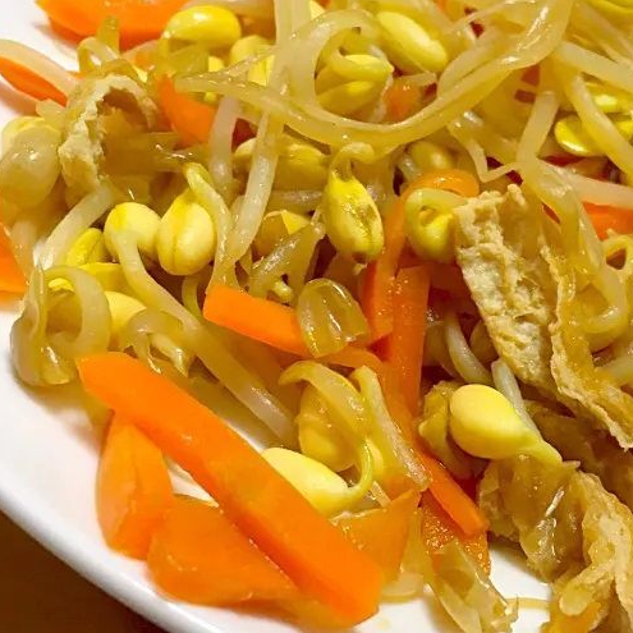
distance camera the julienned carrot located at column 239, row 485
Tell me briefly. Maybe 20.4 centimeters.
The surface at column 390, row 256 is less than 40 centimeters from camera, true? yes
Give me the depth of the surface at column 233, row 382. Tell me briefly. The surface at column 233, row 382 sits about 22.6 centimeters away.
Given 10 centimeters, is the surface at column 238, row 293 nearer the camera than that? no
Find the distance between the surface at column 366, row 481 and the camera. Tell me briefly. Approximately 21.4 centimeters.
If you measured straight from the surface at column 233, row 382 to the julienned carrot located at column 239, row 485 with a ruler, what would you get? Tell me briefly. Roughly 2.5 centimeters in a straight line.
